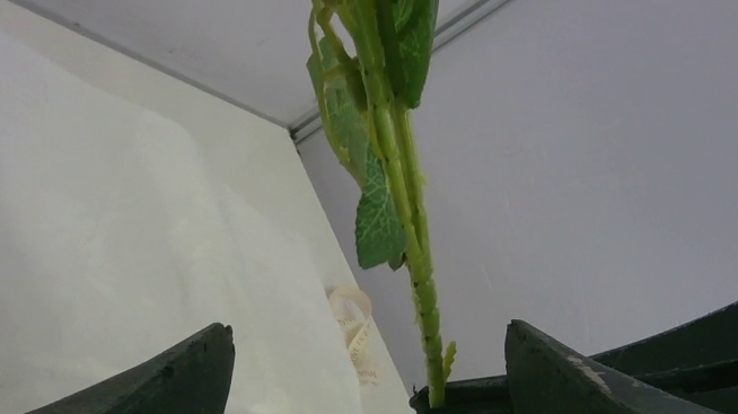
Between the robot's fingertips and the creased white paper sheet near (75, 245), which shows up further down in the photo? The robot's fingertips.
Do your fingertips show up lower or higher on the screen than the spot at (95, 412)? Higher.
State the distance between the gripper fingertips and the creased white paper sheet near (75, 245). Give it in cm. 27.0 cm.
